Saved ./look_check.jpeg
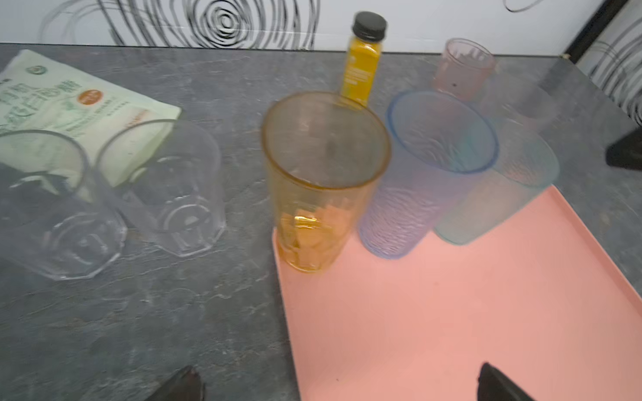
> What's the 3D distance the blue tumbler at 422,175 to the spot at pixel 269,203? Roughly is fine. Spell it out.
One hundred eighty-five millimetres.
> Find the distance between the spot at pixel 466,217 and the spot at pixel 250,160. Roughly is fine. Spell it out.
Two hundred fifty millimetres.
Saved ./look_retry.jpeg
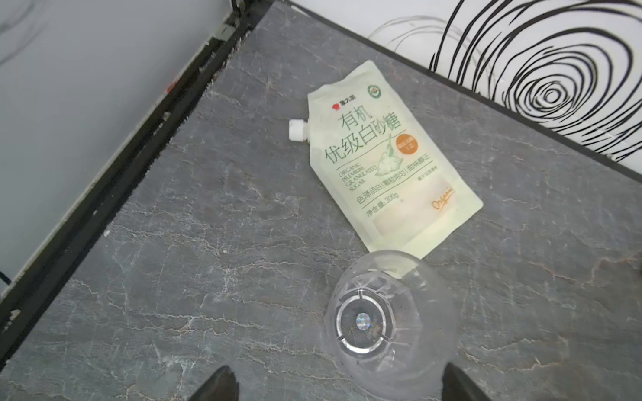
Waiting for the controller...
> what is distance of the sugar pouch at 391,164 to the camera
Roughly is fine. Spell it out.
Three hundred eight millimetres.
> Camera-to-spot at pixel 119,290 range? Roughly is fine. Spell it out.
Two hundred forty-seven millimetres.
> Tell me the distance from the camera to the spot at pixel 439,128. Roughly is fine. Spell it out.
Three hundred fifty millimetres.
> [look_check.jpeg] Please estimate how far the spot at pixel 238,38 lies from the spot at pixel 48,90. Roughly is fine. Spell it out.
Two hundred sixty-seven millimetres.
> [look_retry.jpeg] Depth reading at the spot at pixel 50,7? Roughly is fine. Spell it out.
Two hundred thirty-seven millimetres.
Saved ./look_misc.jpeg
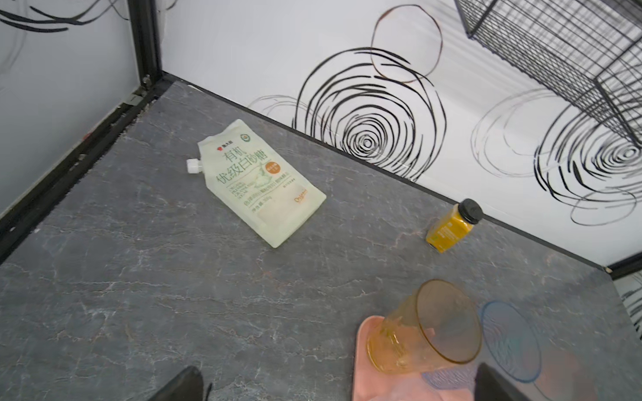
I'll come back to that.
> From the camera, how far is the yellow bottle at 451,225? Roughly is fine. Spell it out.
Four hundred ninety-three millimetres.
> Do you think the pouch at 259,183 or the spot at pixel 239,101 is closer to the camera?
The pouch at 259,183.
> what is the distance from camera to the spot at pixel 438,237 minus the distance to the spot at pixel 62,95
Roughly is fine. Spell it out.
Ninety-five millimetres.
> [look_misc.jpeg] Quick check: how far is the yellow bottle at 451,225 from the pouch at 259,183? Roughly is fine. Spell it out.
Three hundred thirty-three millimetres.
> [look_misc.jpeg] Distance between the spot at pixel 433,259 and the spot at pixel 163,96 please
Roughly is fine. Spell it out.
Five hundred fifty-three millimetres.
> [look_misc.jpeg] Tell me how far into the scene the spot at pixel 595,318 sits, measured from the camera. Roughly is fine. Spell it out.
Five hundred eighty-eight millimetres.
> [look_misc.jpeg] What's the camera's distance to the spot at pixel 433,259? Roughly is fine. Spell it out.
Five hundred twenty-eight millimetres.
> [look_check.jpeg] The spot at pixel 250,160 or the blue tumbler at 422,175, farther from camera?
The spot at pixel 250,160.
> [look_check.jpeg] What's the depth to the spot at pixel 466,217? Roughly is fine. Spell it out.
Two hundred seventy-five millimetres.
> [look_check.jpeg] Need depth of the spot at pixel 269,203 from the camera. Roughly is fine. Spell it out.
Three hundred twenty-eight millimetres.
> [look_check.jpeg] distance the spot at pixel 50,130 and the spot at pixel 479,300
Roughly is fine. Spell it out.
Four hundred seventy-nine millimetres.
